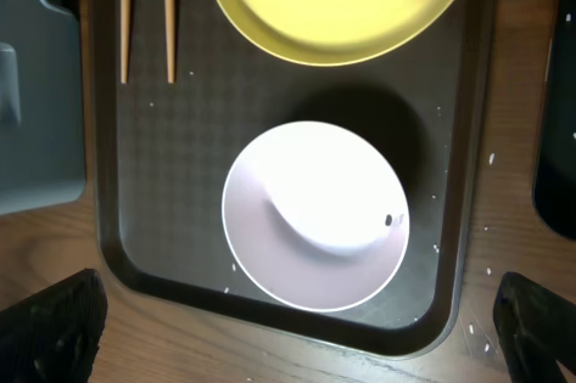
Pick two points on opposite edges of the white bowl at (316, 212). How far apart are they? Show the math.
Physical size: about 11.9 cm
Edge pixels: (246, 147), (384, 285)
Size in the image = sqrt((384 - 246)^2 + (285 - 147)^2) = 195 px
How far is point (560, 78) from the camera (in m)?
0.229
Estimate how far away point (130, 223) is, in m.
0.353
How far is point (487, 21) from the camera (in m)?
0.237
